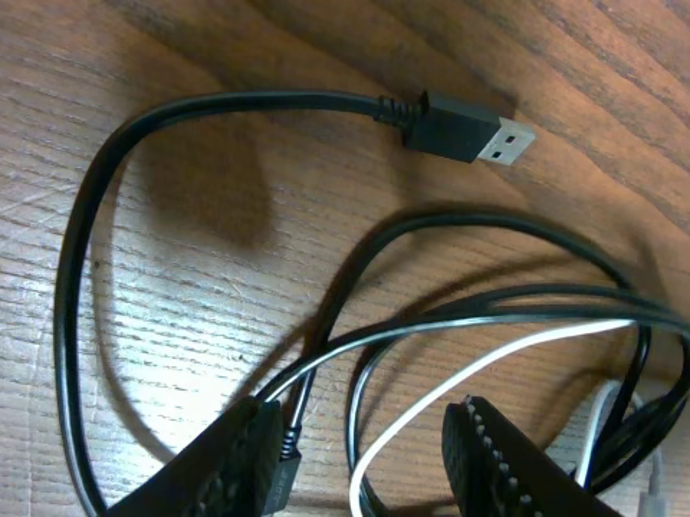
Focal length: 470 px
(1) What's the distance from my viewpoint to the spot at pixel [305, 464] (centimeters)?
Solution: 15.1 centimeters
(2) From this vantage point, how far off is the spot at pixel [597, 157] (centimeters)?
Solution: 14.3 centimeters
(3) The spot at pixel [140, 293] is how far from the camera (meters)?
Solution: 0.120 meters
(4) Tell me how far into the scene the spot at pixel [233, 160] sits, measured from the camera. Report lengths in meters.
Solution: 0.115 meters
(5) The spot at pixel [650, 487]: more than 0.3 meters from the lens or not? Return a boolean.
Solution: false
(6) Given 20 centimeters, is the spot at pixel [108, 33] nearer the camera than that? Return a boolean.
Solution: true
